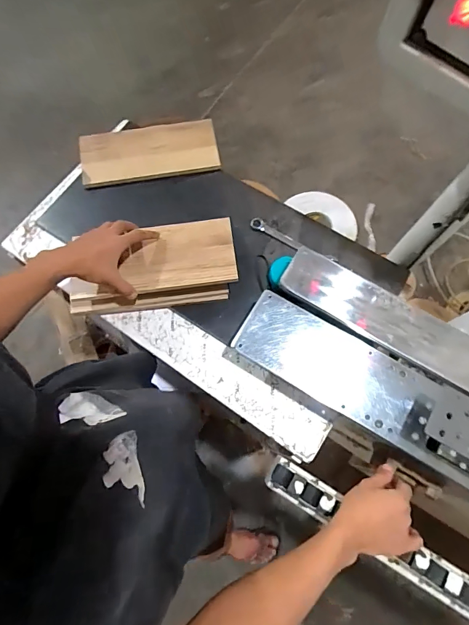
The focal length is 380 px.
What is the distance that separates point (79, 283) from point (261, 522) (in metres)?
1.124

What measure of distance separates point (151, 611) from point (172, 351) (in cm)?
43.4

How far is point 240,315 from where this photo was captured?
717mm

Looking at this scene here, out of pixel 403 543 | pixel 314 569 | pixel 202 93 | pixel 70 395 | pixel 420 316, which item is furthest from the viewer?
pixel 202 93

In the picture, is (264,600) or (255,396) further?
(255,396)

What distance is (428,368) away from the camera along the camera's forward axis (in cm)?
59.8

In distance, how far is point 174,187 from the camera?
32.09 inches

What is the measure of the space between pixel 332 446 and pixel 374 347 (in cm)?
60.7

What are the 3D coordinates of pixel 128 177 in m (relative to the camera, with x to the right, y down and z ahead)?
(-0.226, -0.290, 0.804)

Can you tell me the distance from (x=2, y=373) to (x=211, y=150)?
678 millimetres

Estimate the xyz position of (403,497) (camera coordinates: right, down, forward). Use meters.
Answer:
(0.242, 0.265, 0.538)

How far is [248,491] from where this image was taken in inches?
56.17

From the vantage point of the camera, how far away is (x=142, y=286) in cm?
66.6

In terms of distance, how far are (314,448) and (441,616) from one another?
46.82 inches

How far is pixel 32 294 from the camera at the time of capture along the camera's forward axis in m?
0.573

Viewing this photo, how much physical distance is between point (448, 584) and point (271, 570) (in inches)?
10.86

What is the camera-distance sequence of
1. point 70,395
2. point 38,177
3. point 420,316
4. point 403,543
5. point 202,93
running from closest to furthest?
point 70,395
point 403,543
point 420,316
point 38,177
point 202,93

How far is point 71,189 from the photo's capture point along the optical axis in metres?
0.791

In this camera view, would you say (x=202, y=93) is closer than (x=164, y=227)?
No

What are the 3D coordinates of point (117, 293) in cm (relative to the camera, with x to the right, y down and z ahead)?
(-20.4, -3.4, 65.5)

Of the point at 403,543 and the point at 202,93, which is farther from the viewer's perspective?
the point at 202,93

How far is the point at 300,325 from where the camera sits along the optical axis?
64.7 cm

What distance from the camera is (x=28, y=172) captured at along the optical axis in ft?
5.765
